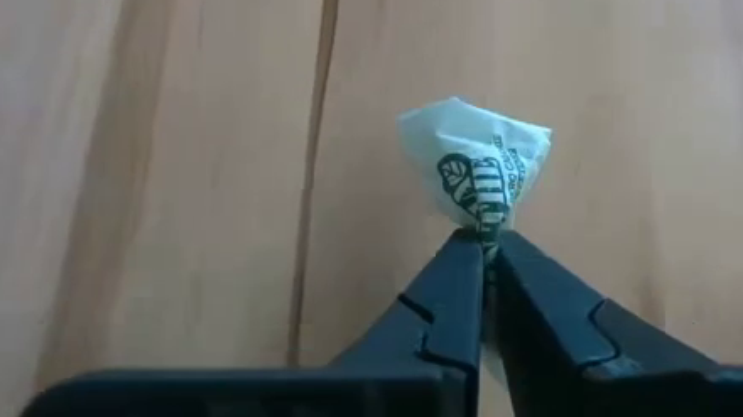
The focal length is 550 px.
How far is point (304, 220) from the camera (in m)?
0.120
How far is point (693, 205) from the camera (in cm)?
14.6
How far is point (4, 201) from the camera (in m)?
0.106
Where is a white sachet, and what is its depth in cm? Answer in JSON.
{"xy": [477, 151], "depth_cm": 10.5}
